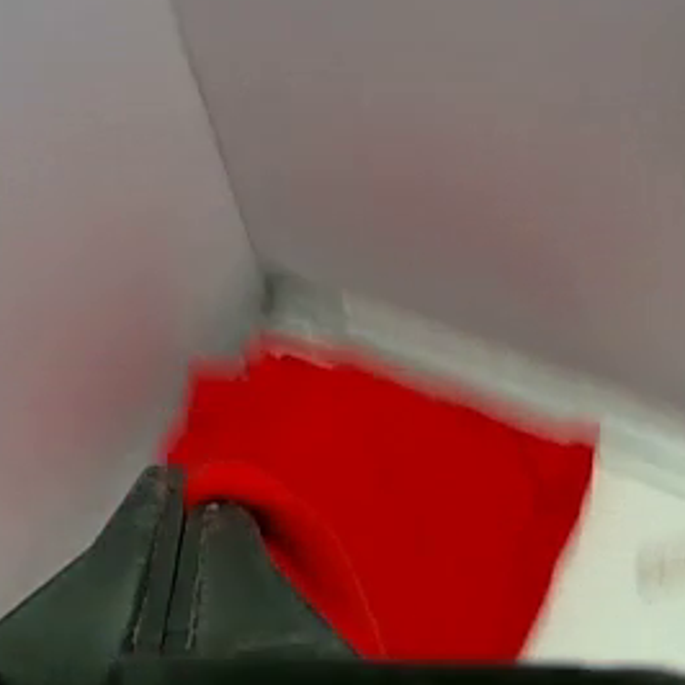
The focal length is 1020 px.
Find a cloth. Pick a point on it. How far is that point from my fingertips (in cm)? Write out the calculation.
Where the fingertips would meet: at (193, 494), depth ≈ 14.9 cm
Cloth: at (418, 513), depth ≈ 52.7 cm
Ahead = object depth − fingertip depth = 52.7 − 14.9 = 37.8 cm
Right of the fingertips ≈ 10.3 cm
Down from the fingertips ≈ 5.3 cm
Total distance = √(ahead² + right² + down²) = √(37.8² + 10.3² + 5.3²) = 39.5 cm
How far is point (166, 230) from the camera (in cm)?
58.1
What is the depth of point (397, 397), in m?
0.557
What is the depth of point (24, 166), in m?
0.470
